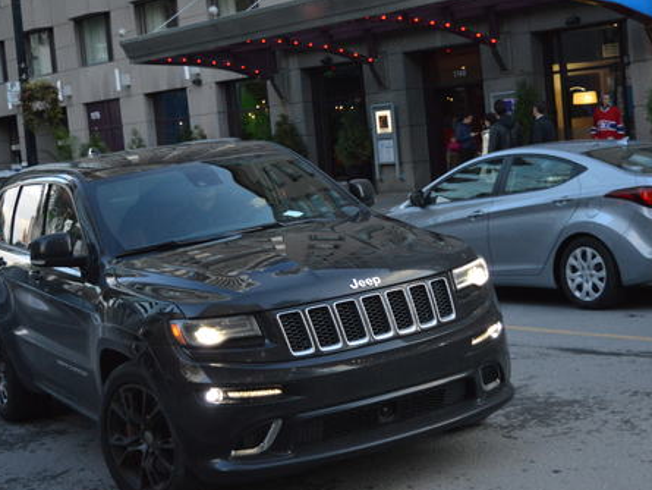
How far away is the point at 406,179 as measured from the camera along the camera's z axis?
2858cm

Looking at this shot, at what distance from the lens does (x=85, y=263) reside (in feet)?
21.2

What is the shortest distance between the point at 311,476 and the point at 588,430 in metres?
1.55

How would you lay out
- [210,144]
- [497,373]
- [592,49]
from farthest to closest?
[592,49], [210,144], [497,373]

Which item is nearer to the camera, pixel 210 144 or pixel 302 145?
pixel 210 144

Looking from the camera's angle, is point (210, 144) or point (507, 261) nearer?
point (210, 144)

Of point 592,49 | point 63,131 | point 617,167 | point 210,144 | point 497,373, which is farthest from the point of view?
point 63,131

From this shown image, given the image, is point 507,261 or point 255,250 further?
point 507,261

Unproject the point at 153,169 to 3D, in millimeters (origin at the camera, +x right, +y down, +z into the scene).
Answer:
(-1003, -438, 7071)

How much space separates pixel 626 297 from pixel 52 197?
5.99 meters

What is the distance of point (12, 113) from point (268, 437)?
1663 inches

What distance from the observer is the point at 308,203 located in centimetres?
701

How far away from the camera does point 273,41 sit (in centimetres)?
2702

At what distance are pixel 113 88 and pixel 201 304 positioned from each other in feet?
111

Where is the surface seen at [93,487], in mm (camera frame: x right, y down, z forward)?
(-1252, 1303, 6541)

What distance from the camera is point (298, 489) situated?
6004 mm

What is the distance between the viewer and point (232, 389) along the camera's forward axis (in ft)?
17.4

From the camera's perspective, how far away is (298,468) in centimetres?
535

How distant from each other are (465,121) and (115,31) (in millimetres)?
17377

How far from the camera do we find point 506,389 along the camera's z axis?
601 centimetres

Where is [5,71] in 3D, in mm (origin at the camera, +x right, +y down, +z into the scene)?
(-12063, -6527, 45896)

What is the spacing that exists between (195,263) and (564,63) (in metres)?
20.1

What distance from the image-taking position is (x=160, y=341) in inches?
215
